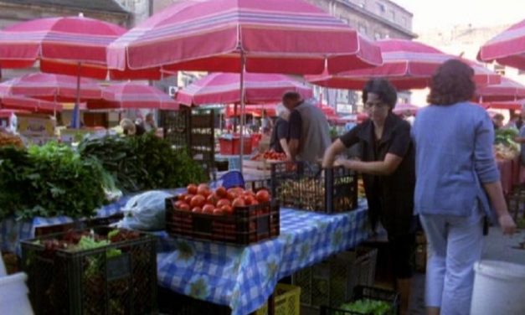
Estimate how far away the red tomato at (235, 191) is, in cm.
397.3
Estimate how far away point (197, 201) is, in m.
3.764
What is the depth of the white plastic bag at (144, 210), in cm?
395.1
